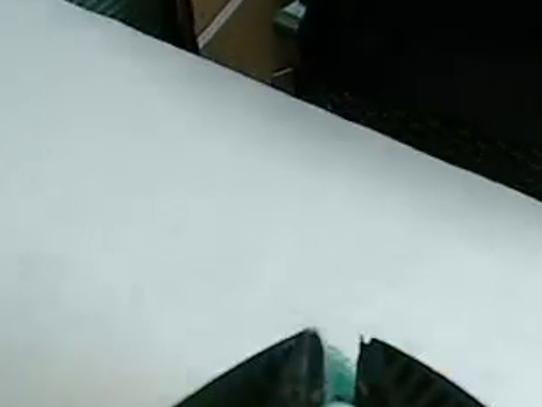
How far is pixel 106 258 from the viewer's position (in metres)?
0.496

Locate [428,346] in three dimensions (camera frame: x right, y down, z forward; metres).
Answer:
(0.095, 0.087, 0.472)

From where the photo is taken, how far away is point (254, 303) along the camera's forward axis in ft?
1.582

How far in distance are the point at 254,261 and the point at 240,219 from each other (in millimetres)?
36

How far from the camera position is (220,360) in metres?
0.454

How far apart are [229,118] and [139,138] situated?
6.6 cm

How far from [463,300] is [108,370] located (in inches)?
8.64

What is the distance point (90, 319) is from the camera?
465mm

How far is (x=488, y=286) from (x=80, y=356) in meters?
0.254

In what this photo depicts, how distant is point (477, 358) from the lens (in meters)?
0.469

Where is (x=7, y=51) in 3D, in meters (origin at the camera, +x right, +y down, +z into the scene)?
(-0.189, -0.110, 0.614)

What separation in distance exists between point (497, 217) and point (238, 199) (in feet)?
0.599

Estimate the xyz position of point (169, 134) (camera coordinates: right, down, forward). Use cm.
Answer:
(-7.0, -4.8, 57.3)

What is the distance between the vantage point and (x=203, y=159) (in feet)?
1.841

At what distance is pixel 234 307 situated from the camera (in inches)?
18.84

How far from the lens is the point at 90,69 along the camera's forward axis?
611 mm

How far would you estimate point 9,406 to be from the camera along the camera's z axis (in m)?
0.425

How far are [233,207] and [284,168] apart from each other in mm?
52
